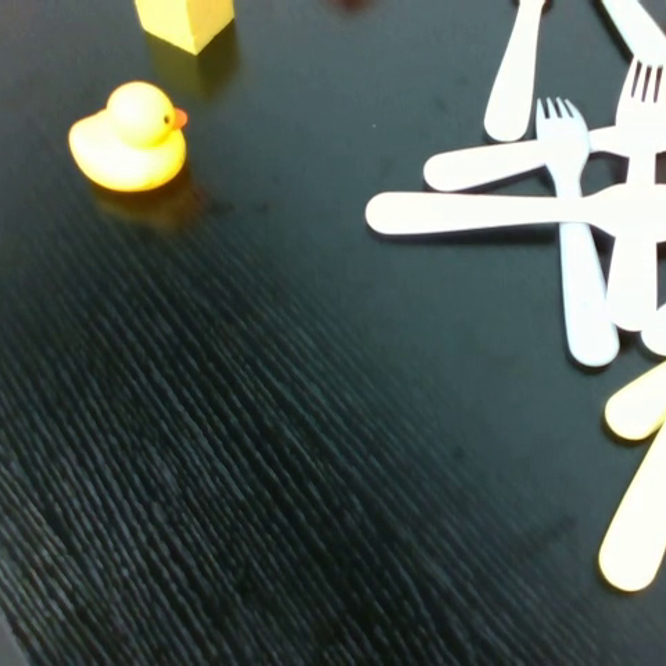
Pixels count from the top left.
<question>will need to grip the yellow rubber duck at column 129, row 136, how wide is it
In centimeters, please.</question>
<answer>Roughly 5.0cm</answer>
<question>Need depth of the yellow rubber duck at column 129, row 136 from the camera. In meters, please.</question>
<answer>Roughly 0.379m</answer>
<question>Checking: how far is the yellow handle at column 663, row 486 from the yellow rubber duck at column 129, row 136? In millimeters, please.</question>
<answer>Roughly 274mm</answer>
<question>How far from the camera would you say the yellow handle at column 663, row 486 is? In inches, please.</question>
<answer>Roughly 13.1in</answer>
